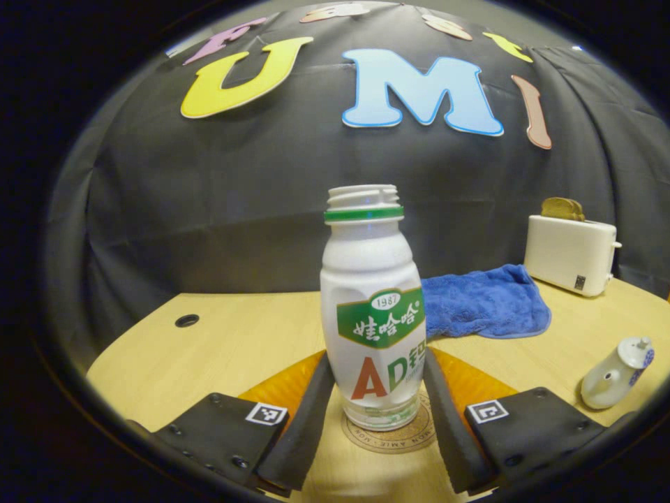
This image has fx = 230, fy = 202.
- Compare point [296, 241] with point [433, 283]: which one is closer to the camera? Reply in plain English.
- It looks like point [433, 283] is nearer.
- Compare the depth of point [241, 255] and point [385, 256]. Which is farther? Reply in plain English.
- I'd go with point [241, 255].
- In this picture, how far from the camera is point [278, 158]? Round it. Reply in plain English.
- It's 38 centimeters away.
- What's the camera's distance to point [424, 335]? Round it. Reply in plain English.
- About 10 centimeters.
